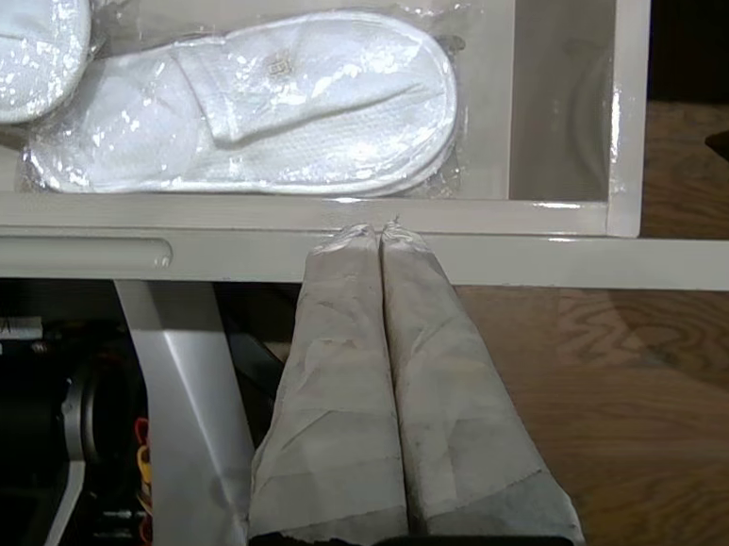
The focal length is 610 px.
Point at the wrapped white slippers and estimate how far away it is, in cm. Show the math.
Pixel: (246, 110)
Endpoints: (67, 103), (456, 103)
Span in pixels = 456 - 67 = 389 px
Real span ≈ 23.7 cm
Depth = focal length * real span / span in pixels = 610 * 23.7 / 389 = 37.2 cm
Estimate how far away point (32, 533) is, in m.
0.59
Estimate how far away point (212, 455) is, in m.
0.56
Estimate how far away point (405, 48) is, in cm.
36.0
